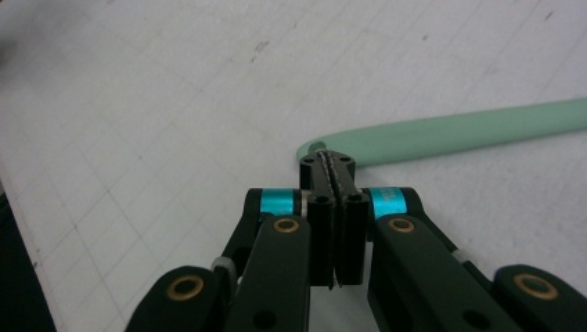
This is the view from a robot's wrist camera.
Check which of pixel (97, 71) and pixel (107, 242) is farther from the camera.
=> pixel (97, 71)
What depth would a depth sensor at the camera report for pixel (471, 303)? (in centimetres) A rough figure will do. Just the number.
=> 5
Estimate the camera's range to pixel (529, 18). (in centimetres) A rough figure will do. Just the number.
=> 12
